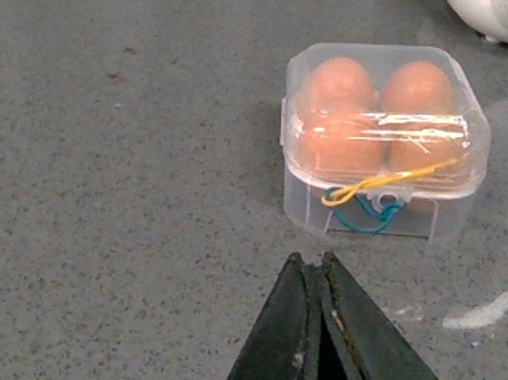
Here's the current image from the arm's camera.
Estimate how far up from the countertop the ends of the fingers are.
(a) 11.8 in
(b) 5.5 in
b

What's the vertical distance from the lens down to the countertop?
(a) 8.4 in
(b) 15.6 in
a

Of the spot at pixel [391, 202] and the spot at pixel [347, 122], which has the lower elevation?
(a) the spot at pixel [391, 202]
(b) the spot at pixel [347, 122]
a

